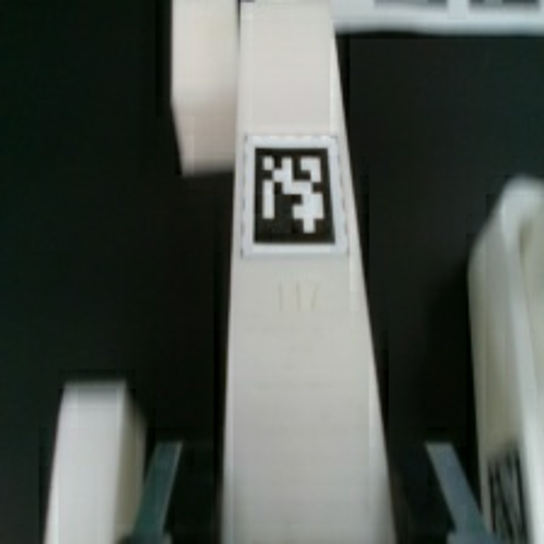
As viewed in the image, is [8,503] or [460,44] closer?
[8,503]

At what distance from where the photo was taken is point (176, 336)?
0.17 m

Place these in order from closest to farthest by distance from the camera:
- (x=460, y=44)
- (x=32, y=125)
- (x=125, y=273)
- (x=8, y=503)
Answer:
(x=8, y=503) → (x=125, y=273) → (x=32, y=125) → (x=460, y=44)

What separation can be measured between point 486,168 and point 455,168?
1.7cm

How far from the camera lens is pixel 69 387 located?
160 millimetres

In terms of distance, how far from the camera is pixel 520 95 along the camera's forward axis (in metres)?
0.22

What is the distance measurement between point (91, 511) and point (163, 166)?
0.340 feet

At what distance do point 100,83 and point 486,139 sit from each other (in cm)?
21.0

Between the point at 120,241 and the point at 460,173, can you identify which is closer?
the point at 120,241

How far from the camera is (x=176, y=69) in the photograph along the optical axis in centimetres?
17.3

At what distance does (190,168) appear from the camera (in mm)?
193

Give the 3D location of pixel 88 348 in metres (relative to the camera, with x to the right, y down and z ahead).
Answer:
(-0.080, 0.020, 0.165)

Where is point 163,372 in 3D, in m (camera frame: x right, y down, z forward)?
(-0.048, 0.025, 0.164)

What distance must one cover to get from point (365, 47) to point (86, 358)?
0.17 metres

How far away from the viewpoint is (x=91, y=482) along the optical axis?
0.399ft

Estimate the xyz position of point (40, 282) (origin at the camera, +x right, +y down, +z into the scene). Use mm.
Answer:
(-106, 4, 173)

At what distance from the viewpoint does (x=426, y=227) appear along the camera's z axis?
19.2cm

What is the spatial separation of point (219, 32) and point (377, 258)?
0.10 m

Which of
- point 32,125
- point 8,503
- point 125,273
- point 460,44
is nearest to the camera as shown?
point 8,503

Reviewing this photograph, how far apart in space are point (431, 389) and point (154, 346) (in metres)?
0.12

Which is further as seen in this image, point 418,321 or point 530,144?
point 530,144

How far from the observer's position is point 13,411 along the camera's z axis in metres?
0.16

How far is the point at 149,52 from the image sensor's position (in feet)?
0.71
